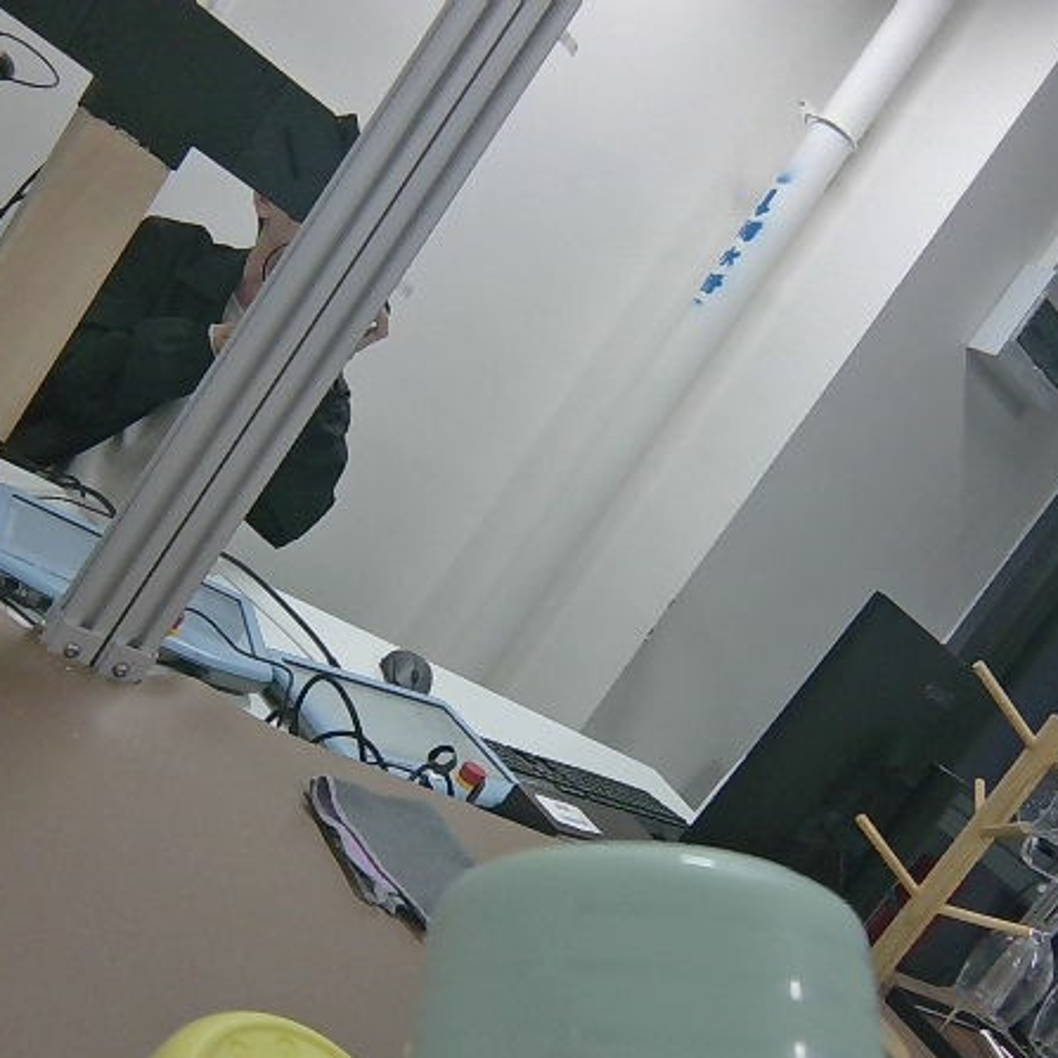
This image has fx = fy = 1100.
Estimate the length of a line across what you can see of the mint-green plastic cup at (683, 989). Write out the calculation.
True size ≈ 5.0 cm
Edges: (424, 989), (874, 989)
Size in the image = 874 - 424 = 450 px
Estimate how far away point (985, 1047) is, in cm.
115.3
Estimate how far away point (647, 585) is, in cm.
270.8
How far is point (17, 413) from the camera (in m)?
1.198
